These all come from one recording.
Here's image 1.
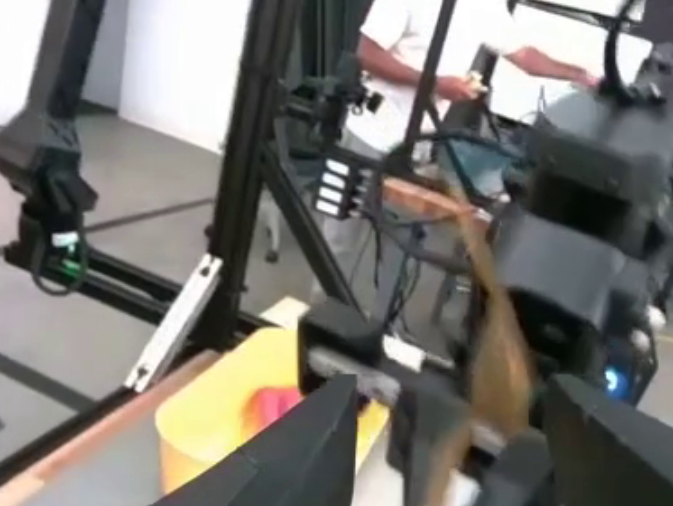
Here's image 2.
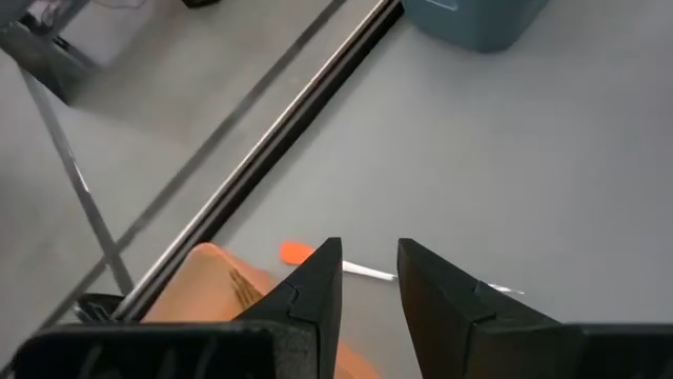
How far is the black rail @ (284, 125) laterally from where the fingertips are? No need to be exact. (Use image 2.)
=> left by 7 cm
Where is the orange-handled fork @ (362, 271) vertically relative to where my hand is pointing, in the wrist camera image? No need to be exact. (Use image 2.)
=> down by 10 cm
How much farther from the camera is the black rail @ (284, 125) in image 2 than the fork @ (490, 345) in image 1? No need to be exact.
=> 13 cm
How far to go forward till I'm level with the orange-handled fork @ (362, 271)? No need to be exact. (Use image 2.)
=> roughly 15 cm
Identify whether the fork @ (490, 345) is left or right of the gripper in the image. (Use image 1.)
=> right
